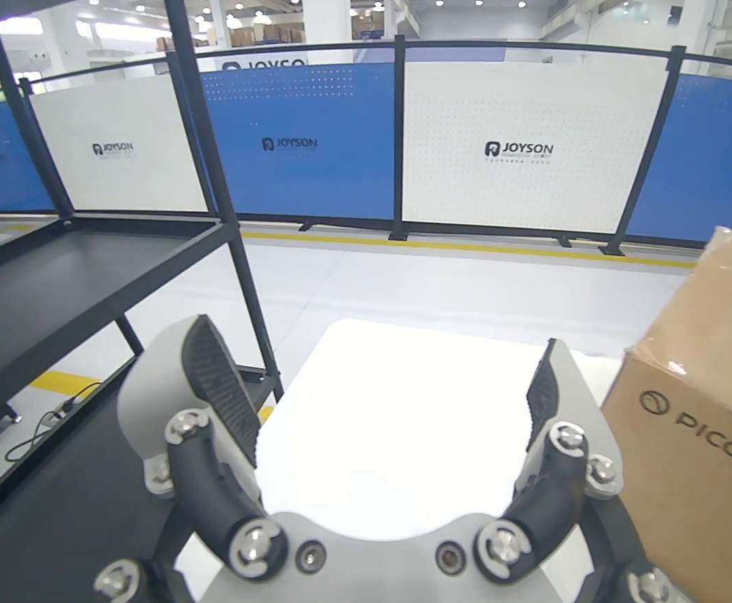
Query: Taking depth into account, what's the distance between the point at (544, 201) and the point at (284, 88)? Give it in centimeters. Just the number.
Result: 183.1
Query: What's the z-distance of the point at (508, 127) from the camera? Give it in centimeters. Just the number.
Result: 200.1
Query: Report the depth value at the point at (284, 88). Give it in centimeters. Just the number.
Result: 215.2
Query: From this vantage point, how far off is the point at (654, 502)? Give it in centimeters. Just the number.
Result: 21.2
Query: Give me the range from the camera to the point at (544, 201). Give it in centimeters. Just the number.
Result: 218.0
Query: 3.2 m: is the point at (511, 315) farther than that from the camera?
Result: No
